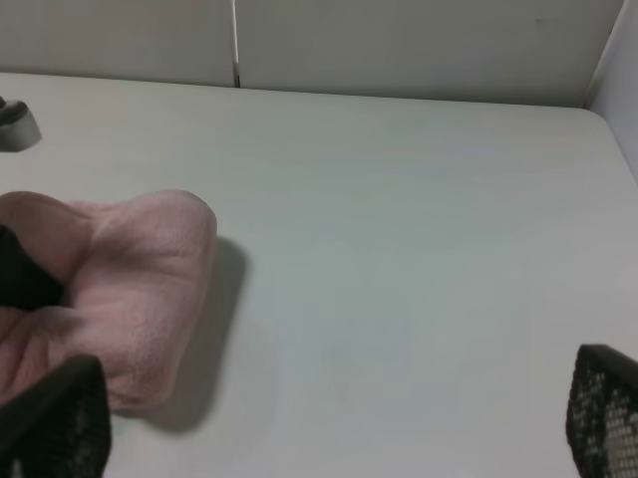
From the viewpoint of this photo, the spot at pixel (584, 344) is 18.5 in away.
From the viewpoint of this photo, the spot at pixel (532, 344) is 18.3 in away.
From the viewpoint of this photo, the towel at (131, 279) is 16.5 in away.
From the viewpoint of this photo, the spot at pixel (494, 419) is 16.4 in away.
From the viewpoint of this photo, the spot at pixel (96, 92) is 27.7 in away.
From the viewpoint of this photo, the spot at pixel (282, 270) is 19.6 in away.
